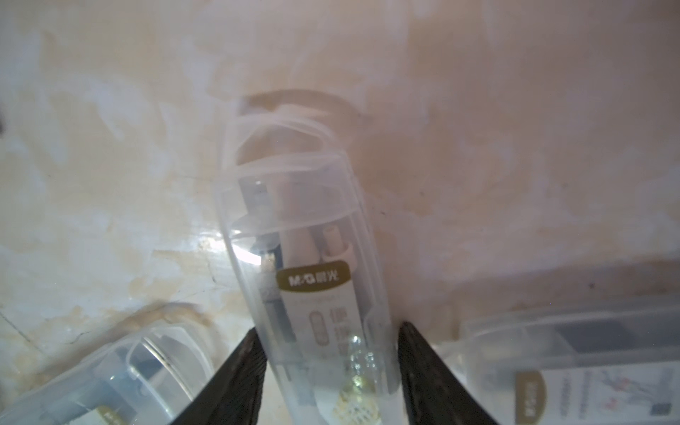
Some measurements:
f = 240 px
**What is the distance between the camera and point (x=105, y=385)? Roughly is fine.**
approx. 11 cm

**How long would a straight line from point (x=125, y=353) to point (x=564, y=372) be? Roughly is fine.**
approx. 17 cm

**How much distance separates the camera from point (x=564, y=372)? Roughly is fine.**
approx. 8 cm

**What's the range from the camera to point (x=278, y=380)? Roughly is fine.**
approx. 9 cm

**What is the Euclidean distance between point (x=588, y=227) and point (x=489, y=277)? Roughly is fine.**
approx. 3 cm

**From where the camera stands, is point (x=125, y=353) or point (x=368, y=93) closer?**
point (x=368, y=93)

